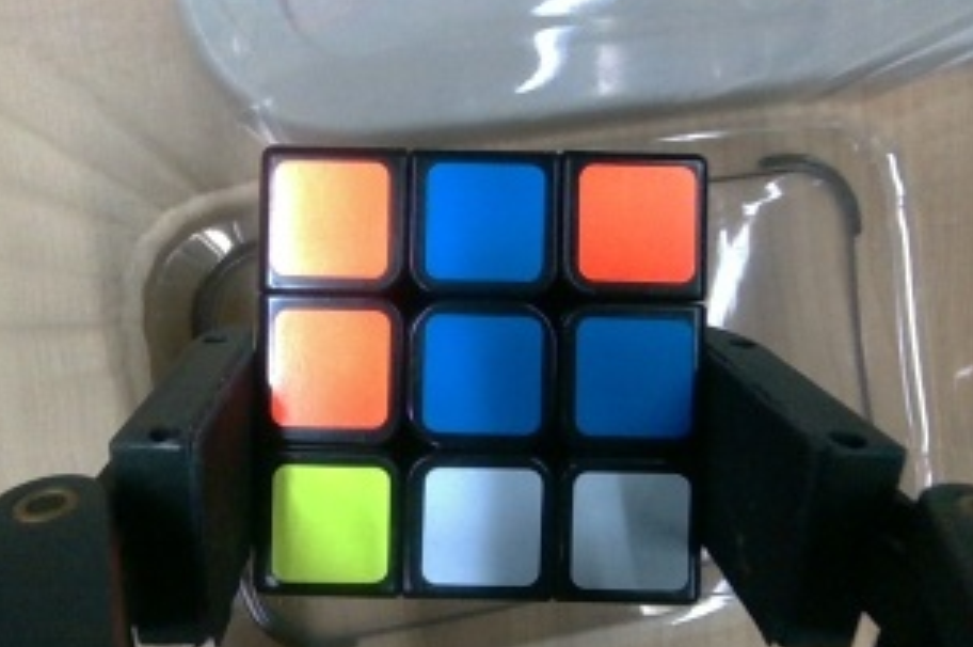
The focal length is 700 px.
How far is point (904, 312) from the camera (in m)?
0.187
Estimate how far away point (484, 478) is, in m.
0.094
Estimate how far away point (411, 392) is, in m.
0.094
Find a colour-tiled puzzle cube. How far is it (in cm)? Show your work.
Location: (481, 283)
Endpoints: (476, 594), (485, 152)
Size in the image = sqrt((485 - 476)^2 + (594 - 152)^2) = 442 px
True size: about 6.0 cm
Distance from the camera = focal length * true size / size in the image = 700 * 6.0 / 442 = 9.5 cm
